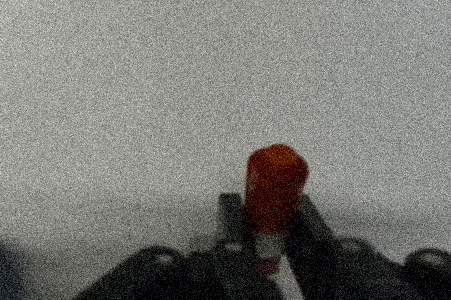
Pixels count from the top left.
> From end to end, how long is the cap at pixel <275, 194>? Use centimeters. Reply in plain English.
The true length of the cap at pixel <275, 194>, not its pixel size, is 2.8 cm.
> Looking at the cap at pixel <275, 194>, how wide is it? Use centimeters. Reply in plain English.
The cap at pixel <275, 194> has a width of 1.7 cm.
